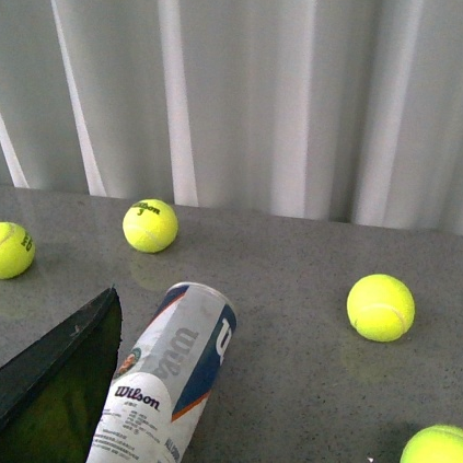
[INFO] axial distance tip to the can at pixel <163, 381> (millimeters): 138
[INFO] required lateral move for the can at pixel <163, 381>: left
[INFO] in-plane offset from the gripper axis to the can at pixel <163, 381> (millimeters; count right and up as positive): [-80, -205]
